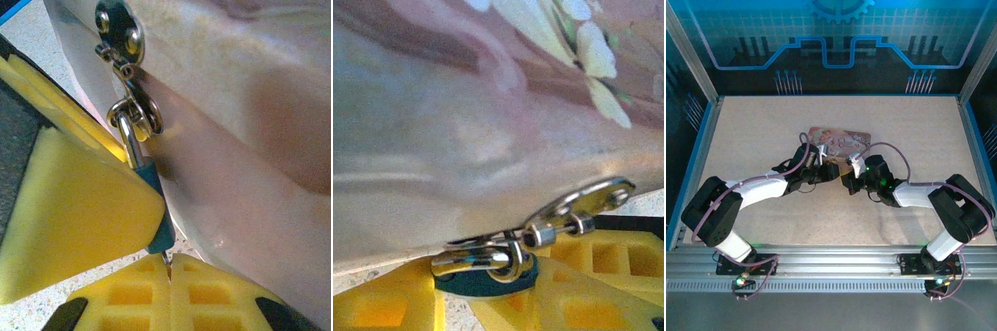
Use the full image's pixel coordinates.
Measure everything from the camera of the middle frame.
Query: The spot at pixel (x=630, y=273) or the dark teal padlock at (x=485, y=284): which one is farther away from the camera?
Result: The spot at pixel (x=630, y=273) is further.
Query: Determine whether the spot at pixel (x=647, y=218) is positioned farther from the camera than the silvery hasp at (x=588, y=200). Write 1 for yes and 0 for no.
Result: 1
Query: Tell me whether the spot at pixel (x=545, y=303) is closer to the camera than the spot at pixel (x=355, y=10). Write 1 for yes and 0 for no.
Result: 0
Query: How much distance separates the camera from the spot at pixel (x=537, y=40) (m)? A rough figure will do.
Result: It's 0.06 metres away.
